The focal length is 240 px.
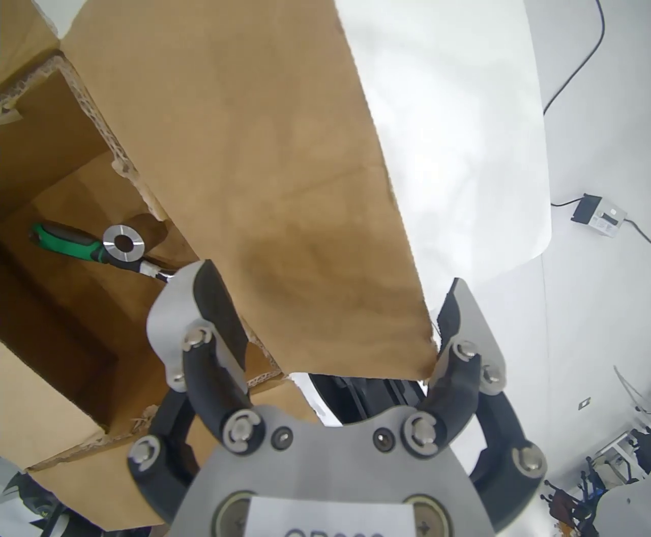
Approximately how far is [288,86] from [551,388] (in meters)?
2.373

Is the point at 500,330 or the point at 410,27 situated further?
the point at 500,330

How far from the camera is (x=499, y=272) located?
39.0cm

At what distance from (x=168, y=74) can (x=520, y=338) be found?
177.2 centimetres

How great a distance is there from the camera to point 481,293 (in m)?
1.200

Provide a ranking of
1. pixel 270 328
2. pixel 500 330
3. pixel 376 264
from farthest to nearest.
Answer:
1. pixel 500 330
2. pixel 270 328
3. pixel 376 264

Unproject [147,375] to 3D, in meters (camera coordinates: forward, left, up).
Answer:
(0.268, 0.212, -0.122)

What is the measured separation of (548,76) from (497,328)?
1171 mm

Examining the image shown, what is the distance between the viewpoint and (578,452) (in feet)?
7.212

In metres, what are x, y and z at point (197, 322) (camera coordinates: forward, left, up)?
(0.085, 0.048, -0.019)

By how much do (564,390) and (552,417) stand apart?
0.963 ft

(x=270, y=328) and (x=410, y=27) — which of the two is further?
(x=410, y=27)

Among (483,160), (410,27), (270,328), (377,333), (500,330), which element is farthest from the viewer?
(500,330)

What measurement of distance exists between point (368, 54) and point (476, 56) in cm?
13.1

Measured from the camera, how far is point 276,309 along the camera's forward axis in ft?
0.493

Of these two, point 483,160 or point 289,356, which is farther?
point 483,160

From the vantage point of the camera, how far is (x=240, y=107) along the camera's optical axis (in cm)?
9.4

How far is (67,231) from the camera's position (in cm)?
25.7

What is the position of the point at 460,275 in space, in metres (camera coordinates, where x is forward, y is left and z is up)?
(0.382, -0.202, -0.011)

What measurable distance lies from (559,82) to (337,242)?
138.6 cm

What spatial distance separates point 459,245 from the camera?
0.361 meters

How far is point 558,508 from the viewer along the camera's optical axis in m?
2.133

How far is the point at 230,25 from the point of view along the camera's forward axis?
0.079 metres
